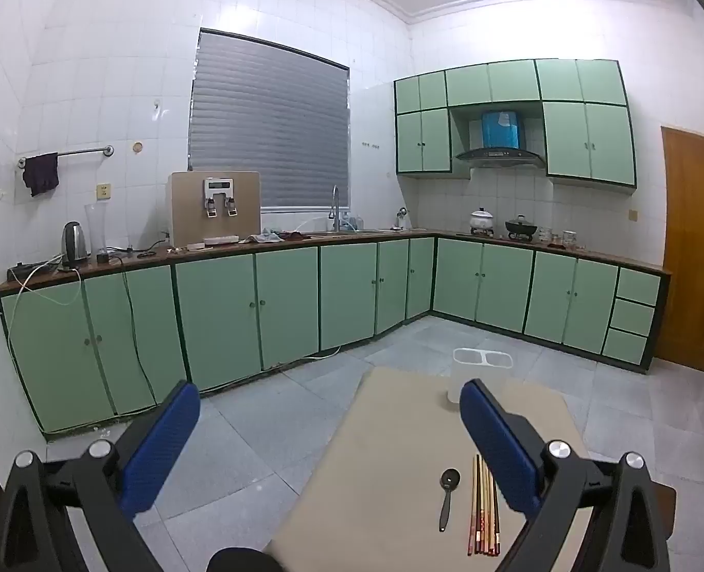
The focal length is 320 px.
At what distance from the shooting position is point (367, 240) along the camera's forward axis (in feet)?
7.096

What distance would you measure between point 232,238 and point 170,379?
84.1cm

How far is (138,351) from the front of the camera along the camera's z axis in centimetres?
120.1

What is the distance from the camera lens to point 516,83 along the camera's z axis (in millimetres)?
2027

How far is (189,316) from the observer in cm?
138.1

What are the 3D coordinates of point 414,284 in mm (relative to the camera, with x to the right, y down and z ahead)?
(531, -10, 2679)

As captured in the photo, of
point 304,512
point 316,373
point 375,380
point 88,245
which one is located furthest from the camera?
point 316,373

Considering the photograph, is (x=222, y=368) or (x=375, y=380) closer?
(x=375, y=380)

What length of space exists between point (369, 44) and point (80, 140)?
2805 millimetres

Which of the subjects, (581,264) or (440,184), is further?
(440,184)

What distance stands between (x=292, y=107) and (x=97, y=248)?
5.676 feet

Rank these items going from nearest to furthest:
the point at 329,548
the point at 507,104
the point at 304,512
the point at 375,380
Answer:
1. the point at 329,548
2. the point at 304,512
3. the point at 375,380
4. the point at 507,104

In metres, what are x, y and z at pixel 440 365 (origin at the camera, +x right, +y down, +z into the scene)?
(0.586, 0.519, 1.985)

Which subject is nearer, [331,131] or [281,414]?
[281,414]

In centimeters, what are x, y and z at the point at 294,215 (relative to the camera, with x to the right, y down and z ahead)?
(-43.9, -54.3, 235.9)

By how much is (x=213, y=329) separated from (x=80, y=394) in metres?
0.785

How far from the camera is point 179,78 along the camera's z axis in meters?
1.479

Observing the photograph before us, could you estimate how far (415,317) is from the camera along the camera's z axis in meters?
2.851

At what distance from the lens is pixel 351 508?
42.3 centimetres

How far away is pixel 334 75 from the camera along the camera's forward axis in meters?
2.368

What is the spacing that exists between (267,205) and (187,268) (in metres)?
0.997

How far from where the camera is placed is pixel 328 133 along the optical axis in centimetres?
245.2

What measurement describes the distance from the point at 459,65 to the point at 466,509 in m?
3.810
